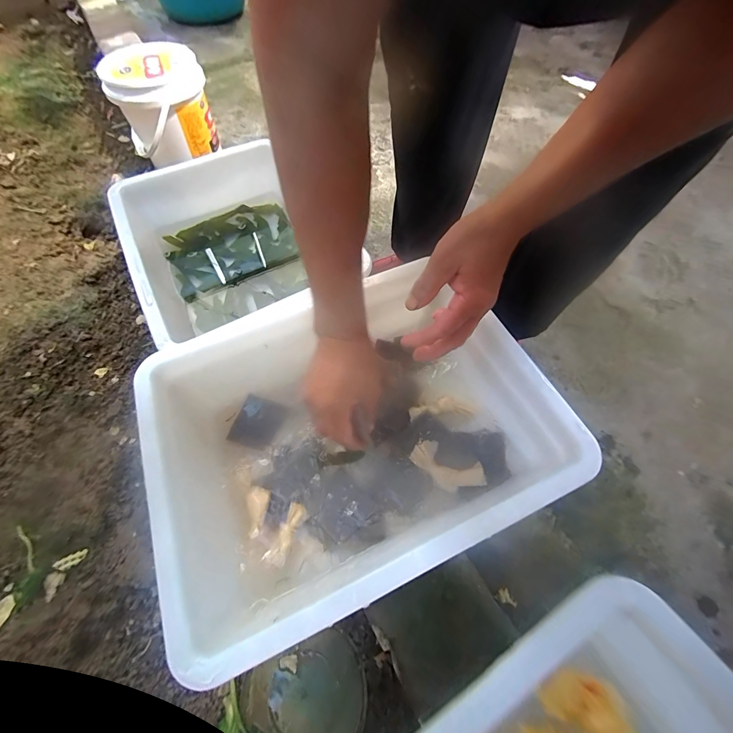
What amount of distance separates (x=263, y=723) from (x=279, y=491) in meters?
0.276

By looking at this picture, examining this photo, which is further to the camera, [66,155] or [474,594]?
[66,155]

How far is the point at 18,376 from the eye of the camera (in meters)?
0.625

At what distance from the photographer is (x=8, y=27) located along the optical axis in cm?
149.8

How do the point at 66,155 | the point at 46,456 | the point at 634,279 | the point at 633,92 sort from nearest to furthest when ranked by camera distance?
the point at 633,92 < the point at 46,456 < the point at 634,279 < the point at 66,155

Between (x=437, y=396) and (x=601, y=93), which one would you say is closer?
(x=601, y=93)

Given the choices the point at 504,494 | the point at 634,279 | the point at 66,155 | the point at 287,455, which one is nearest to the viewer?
the point at 504,494

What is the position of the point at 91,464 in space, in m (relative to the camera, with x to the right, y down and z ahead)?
(-0.448, 0.160, 0.543)

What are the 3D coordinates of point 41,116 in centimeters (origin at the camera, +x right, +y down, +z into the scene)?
(-116.0, -89.5, 119.1)

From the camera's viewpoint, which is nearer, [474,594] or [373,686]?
[474,594]

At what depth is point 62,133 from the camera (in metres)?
1.135

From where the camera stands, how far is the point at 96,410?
0.597m

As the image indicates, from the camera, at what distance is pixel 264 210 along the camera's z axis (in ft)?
1.995

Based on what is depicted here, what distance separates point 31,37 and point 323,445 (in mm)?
2483

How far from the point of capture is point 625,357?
0.653 metres

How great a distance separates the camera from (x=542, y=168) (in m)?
0.254

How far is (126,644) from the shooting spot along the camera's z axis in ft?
1.416

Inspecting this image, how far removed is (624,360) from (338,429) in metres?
0.636

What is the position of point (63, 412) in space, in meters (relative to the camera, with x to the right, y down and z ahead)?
(-0.538, 0.081, 0.593)

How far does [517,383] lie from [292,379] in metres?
0.268

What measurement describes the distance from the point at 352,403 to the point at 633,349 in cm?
65.6

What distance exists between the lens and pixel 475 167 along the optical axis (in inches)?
21.42

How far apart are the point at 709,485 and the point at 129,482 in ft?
3.009
